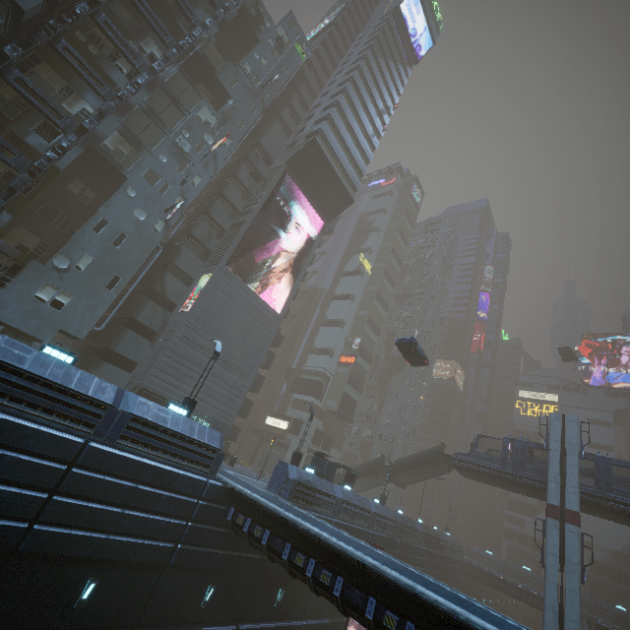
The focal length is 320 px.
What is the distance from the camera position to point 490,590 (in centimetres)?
5522

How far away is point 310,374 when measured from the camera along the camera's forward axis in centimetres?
5484

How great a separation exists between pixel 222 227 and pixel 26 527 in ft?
90.3

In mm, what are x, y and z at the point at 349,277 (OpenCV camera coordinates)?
(7020, -7614, 63281)

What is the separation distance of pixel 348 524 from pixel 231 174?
115ft

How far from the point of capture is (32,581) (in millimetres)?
10812

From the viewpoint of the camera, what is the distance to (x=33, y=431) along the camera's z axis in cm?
1077

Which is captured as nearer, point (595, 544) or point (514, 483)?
point (514, 483)

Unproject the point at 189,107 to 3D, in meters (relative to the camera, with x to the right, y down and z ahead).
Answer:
(-11.50, -18.99, 28.88)

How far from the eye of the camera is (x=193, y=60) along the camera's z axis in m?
30.4

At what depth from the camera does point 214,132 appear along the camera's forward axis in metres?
30.7

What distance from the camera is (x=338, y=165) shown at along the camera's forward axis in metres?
38.4

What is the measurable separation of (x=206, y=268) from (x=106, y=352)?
11.1m

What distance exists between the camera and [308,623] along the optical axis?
20.7 metres

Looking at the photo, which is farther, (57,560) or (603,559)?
(603,559)

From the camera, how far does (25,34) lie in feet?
61.6

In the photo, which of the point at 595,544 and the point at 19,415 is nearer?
the point at 19,415

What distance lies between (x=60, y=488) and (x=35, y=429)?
2384mm

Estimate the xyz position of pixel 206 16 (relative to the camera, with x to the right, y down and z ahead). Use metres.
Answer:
(-10.43, -28.66, 30.22)

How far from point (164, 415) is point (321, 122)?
117ft

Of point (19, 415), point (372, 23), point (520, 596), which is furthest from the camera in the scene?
point (372, 23)

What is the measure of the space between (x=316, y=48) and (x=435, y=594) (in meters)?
59.0

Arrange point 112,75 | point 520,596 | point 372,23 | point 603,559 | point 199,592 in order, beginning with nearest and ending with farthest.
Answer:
point 199,592
point 112,75
point 520,596
point 372,23
point 603,559
